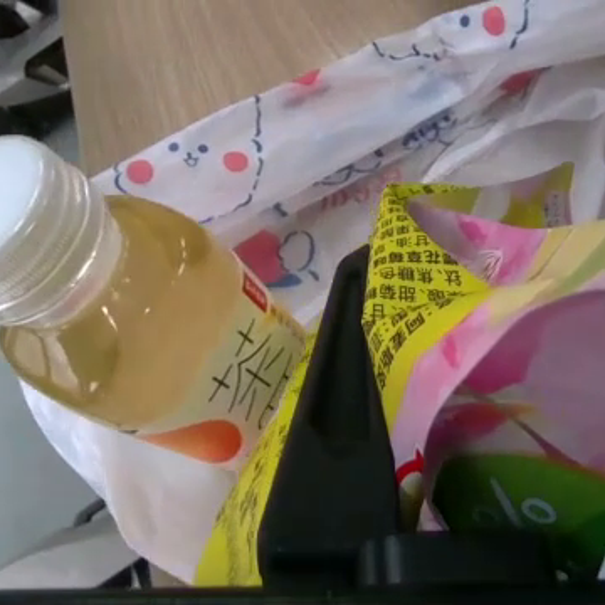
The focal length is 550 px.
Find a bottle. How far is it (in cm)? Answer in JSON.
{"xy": [150, 336], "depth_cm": 14.1}
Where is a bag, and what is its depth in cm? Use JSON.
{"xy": [587, 106], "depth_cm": 27.5}
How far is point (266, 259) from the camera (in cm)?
30.6
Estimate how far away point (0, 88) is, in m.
1.441
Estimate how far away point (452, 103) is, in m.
0.300
